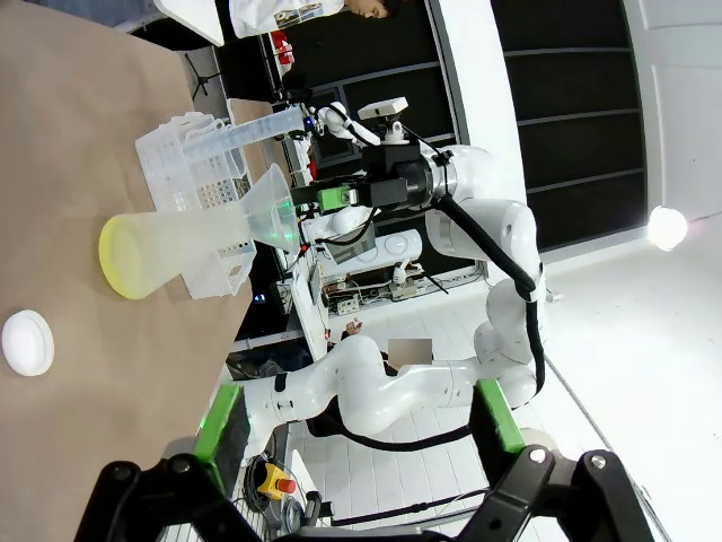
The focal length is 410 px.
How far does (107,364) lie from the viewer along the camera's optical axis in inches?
14.36

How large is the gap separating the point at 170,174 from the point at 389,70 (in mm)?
4274

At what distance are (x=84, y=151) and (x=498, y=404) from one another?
487mm

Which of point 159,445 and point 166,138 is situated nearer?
point 159,445

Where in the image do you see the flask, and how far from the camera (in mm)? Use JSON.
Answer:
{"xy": [179, 243], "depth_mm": 415}

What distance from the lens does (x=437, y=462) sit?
2881mm

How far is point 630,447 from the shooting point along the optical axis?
2.299m

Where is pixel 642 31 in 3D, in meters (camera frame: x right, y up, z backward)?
(3.433, 2.986, -3.396)

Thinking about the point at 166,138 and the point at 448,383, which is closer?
the point at 166,138

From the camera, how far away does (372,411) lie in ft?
2.522

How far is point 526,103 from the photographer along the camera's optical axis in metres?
4.125

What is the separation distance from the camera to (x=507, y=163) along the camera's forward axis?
438.9 centimetres

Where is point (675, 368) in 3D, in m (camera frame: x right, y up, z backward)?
(2.726, -0.780, -2.701)

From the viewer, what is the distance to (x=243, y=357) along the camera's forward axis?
8.576 feet

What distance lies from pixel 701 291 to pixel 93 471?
501.7 cm

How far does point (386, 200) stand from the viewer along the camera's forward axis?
18.90 inches

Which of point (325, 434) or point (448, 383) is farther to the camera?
point (325, 434)

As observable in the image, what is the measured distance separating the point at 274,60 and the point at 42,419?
13.554 feet
